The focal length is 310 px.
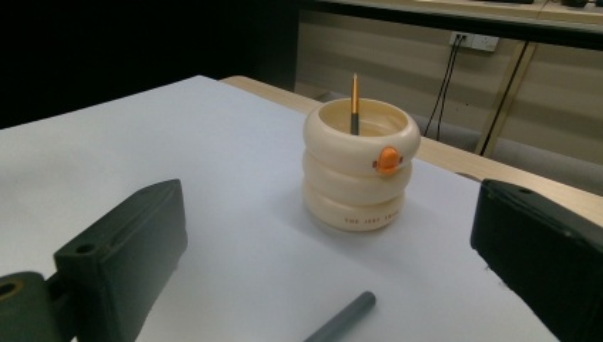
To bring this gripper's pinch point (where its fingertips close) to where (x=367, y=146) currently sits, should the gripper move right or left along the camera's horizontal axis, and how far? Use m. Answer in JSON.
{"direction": "right", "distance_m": 0.042}

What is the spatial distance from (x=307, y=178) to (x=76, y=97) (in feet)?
2.759

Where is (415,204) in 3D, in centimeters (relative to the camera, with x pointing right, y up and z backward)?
(12.2, -3.6, -32.6)

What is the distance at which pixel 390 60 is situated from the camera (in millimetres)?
1481

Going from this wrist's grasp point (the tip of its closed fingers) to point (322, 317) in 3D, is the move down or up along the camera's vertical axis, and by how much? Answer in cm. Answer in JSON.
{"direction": "down", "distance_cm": 9.9}

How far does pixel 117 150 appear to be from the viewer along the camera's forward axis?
15.94 inches

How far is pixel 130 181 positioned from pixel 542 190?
50.0 cm

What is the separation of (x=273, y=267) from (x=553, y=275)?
0.701 ft

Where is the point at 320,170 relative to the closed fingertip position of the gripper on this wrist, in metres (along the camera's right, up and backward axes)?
(0.008, 0.006, -0.157)

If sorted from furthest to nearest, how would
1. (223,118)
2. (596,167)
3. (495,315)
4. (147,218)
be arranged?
1. (596,167)
2. (223,118)
3. (495,315)
4. (147,218)

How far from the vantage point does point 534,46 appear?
1.158m

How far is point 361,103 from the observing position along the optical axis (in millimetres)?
307

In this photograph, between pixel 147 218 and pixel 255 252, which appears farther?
pixel 255 252

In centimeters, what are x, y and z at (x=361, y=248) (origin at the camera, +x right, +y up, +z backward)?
(5.4, -7.0, -27.6)

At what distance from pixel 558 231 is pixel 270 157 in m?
0.345

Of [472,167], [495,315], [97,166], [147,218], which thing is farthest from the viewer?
[472,167]

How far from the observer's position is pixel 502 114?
51.92 inches

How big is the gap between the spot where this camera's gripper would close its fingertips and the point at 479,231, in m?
0.050

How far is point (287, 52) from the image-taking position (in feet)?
4.532

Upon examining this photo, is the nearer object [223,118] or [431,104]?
[223,118]

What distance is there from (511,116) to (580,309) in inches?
59.90

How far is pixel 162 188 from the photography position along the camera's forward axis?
0.271 ft

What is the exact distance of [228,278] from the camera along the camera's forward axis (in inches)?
9.74

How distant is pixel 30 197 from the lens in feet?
1.065

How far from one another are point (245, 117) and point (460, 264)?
1.179 feet

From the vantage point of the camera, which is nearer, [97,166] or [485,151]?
[97,166]

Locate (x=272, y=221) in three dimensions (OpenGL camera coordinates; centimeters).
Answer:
(-2.8, -5.0, -30.2)
